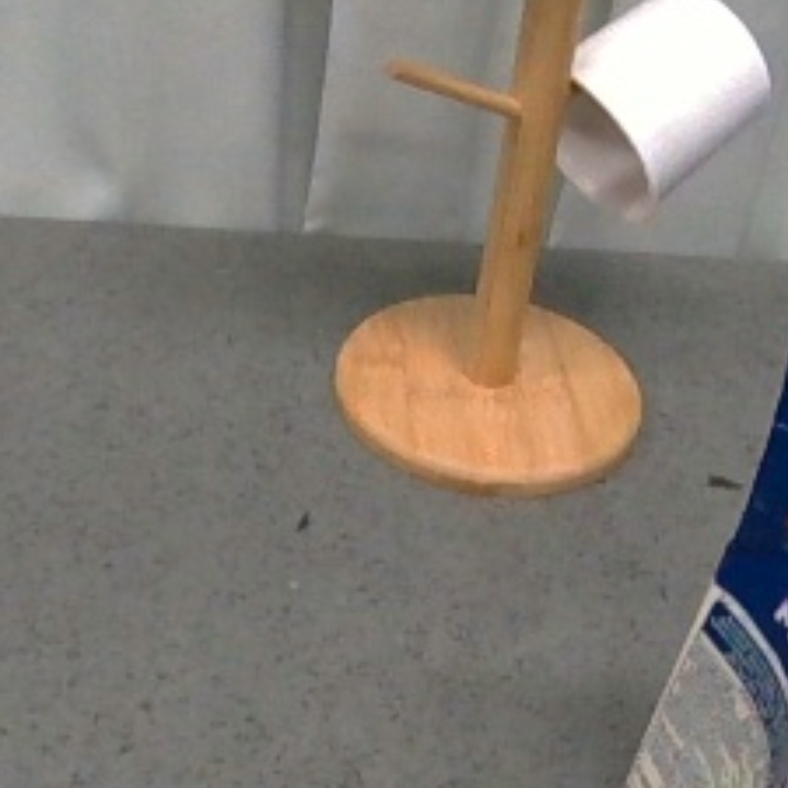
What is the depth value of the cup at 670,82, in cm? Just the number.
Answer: 51.3
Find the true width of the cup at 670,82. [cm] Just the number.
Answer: 6.2
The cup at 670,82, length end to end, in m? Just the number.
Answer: 0.092
